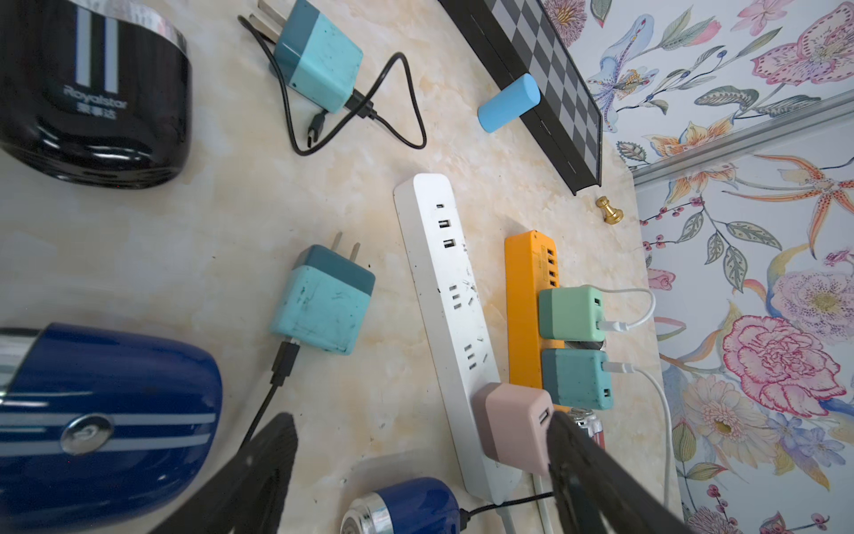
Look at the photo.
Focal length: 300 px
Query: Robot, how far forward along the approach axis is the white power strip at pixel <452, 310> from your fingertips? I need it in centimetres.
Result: 11.0 centimetres
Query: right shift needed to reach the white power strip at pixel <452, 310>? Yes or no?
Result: yes
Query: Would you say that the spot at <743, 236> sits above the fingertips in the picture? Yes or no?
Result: yes
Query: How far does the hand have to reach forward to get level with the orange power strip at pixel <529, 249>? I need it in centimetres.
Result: 20.0 centimetres
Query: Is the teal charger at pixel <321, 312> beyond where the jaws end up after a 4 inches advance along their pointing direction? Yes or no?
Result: no
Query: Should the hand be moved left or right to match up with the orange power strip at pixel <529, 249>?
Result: right
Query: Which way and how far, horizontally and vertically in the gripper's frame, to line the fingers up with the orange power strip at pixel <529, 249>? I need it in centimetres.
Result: right by 10.2 centimetres / down by 3.3 centimetres
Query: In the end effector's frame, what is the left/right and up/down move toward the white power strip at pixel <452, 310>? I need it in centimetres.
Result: right by 2.0 centimetres / down by 3.6 centimetres
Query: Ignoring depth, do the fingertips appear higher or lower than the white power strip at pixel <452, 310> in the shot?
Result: lower
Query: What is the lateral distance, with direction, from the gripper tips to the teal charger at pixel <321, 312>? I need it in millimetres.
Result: left by 50 millimetres
